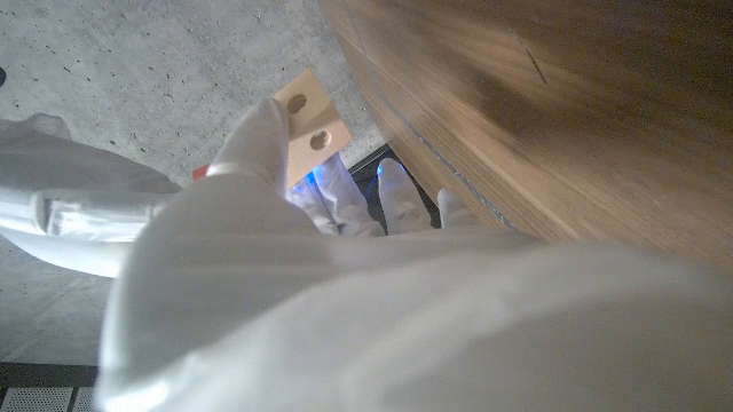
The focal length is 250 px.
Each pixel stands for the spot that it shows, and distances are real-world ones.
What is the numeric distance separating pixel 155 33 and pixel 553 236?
0.741 m

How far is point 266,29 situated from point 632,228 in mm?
686

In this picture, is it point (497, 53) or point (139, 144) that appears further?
point (139, 144)

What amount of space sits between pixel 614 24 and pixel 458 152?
21.8 cm

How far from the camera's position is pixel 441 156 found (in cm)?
38.7

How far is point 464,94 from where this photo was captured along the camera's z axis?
23.0 cm

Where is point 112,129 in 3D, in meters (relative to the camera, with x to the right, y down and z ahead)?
(-0.572, -0.176, 0.588)

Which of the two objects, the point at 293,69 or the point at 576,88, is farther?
the point at 293,69

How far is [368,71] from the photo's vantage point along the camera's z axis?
1.698ft

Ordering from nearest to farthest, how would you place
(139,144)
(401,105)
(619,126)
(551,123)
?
(619,126) < (551,123) < (401,105) < (139,144)

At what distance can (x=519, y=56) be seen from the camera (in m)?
0.150

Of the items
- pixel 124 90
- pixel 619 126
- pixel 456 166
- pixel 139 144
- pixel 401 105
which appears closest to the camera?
pixel 619 126

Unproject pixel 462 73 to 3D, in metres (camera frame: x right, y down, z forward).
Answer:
(0.086, -0.108, 0.216)

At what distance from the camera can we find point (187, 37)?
53.5 cm

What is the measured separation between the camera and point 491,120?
0.213 m

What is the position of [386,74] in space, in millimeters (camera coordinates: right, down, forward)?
(42, -208, 419)

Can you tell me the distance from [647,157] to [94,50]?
0.800m

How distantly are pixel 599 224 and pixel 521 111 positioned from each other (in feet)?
0.276

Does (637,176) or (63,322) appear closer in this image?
(637,176)

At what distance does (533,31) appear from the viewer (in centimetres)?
13.4

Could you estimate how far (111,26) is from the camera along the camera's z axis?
48.6 centimetres

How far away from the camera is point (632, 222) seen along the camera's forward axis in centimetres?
14.1

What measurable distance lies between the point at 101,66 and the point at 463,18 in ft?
2.299
